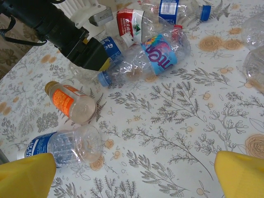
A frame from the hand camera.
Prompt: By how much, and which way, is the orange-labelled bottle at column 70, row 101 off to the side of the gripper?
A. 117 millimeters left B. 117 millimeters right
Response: A

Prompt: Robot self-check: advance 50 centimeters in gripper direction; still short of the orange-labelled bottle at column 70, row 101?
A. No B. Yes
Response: A

